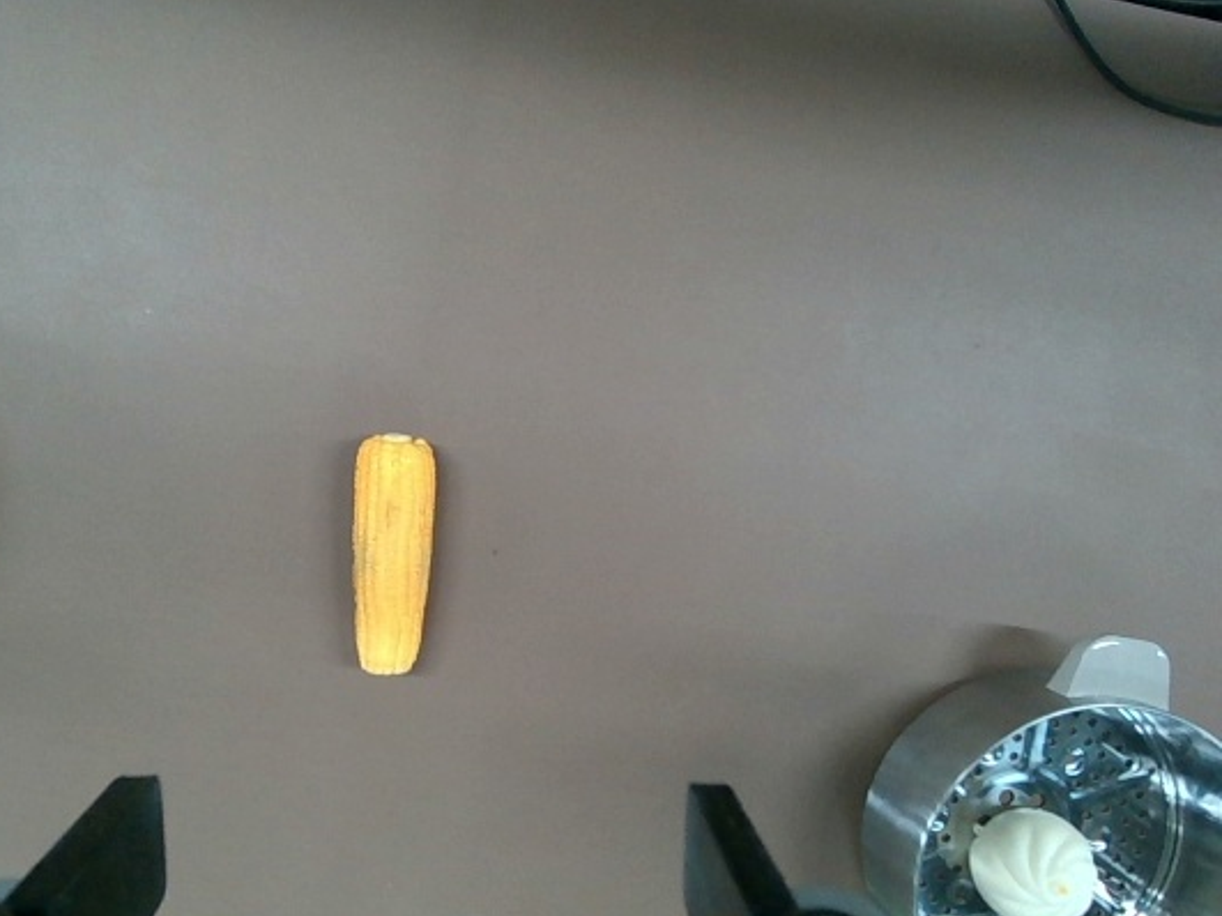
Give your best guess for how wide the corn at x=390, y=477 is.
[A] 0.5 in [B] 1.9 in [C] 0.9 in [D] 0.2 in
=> B
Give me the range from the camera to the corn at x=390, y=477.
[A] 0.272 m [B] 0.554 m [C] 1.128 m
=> B
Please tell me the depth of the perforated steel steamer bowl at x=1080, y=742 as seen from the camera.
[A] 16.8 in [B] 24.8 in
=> B
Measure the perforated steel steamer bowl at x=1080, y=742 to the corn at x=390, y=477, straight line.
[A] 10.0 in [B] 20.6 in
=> B
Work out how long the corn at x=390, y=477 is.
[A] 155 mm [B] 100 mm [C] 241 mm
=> A
